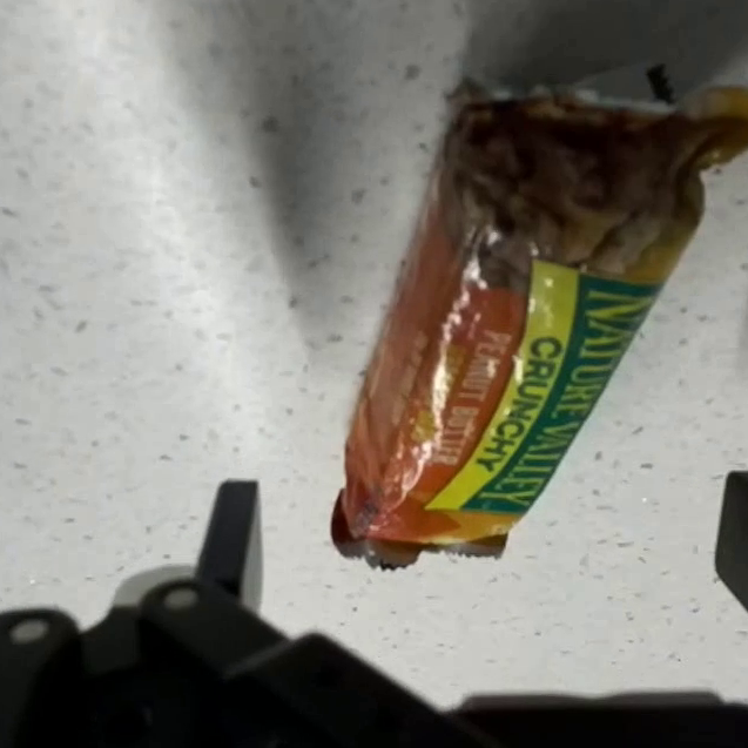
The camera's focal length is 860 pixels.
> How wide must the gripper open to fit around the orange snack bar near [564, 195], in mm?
Best guess: 42mm.
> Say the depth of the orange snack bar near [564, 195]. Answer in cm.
Somewhere near 13.2cm.
